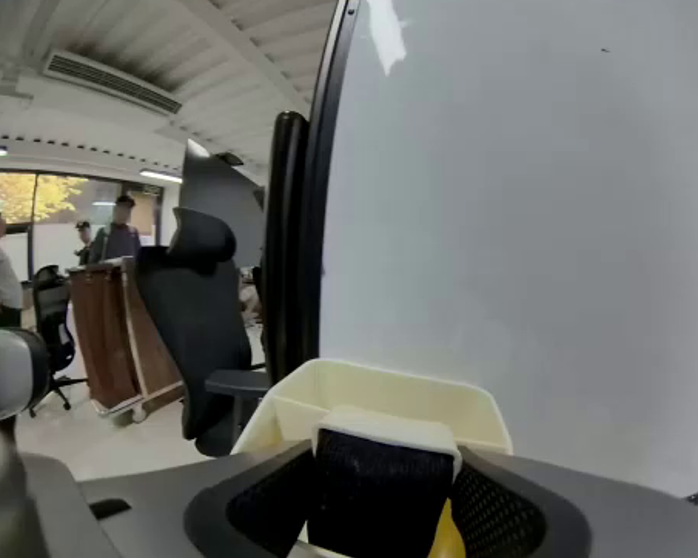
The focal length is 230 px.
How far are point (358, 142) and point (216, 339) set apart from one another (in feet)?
2.50

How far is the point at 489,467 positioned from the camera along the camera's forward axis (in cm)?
5.7

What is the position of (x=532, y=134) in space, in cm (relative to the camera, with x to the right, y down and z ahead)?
(10.2, -9.0, 10.5)

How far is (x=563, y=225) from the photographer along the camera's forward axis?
10.1 centimetres

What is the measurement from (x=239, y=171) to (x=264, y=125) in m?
1.94

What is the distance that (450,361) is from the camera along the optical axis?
4.92 inches

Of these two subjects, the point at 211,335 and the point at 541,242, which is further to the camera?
the point at 211,335

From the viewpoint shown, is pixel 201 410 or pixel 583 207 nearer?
pixel 583 207

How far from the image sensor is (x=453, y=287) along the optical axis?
0.12 metres

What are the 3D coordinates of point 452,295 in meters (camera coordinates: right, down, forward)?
(0.059, 0.008, 0.124)

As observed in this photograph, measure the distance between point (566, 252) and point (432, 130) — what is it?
105 mm

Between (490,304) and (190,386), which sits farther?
(190,386)

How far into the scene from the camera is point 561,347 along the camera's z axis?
10.1cm

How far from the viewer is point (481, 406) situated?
11.2cm

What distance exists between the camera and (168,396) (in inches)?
48.33

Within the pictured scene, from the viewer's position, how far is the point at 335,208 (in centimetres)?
14.5

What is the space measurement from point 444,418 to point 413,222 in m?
0.12

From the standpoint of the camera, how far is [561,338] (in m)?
0.10

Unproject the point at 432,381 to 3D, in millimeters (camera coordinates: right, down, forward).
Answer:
(50, 61, 125)

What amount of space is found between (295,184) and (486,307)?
0.453 feet

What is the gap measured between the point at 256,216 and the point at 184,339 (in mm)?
1470
